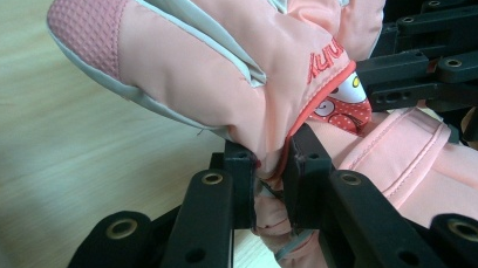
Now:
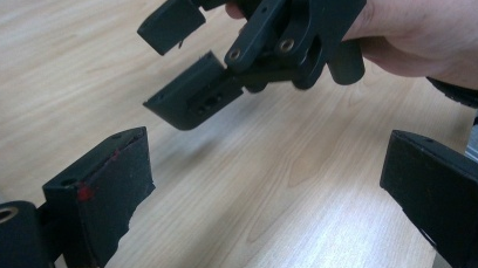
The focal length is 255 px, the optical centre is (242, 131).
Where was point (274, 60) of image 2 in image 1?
moved
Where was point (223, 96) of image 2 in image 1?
moved
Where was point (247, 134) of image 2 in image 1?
hidden
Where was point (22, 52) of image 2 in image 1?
[60, 78]
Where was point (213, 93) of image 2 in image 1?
moved
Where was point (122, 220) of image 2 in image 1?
on the gripper
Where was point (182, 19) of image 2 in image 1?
moved
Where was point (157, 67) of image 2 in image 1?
[199, 127]
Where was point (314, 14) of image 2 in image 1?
moved
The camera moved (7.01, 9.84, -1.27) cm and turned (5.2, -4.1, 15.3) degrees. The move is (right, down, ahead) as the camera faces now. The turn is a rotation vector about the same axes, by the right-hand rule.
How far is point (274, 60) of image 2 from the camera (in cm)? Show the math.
Match in image 1: it moved, so can't triangulate
Depth ~ 10.7 cm
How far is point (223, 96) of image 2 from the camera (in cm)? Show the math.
Match in image 1: it moved, so can't triangulate
Depth ~ 11.7 cm
